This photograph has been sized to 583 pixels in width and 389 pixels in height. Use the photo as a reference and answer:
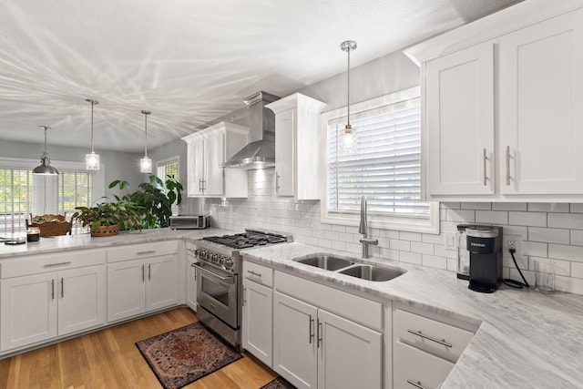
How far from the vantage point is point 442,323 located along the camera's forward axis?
134cm

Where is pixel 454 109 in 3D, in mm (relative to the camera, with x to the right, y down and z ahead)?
(935, -487, 1598)

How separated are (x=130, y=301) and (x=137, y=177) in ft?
16.3

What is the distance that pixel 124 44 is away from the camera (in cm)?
211

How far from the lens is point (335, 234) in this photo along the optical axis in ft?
8.66

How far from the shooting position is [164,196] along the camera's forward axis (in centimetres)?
485

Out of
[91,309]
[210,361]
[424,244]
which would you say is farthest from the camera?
[91,309]

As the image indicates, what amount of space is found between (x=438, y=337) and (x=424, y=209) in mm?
977

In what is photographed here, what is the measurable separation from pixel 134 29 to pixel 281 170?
1.58 metres

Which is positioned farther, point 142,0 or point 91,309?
point 91,309

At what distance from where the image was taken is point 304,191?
2.66 m

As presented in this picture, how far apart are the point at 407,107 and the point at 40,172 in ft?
17.3

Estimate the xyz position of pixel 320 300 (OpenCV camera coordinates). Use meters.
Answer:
(0.19, 0.71, 1.86)

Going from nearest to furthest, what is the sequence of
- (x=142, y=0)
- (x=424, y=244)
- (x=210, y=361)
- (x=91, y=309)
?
(x=142, y=0), (x=424, y=244), (x=210, y=361), (x=91, y=309)

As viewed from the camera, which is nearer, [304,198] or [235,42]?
[235,42]

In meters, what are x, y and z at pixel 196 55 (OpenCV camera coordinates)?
(-0.78, -1.15, 2.28)

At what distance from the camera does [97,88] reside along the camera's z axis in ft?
9.77

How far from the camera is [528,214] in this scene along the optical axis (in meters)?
1.63

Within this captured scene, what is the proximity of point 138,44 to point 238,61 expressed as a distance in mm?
756

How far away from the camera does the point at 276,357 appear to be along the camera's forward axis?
7.20ft

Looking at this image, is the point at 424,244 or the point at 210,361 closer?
the point at 424,244

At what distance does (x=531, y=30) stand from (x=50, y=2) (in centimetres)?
263

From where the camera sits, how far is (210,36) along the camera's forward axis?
2.01 metres
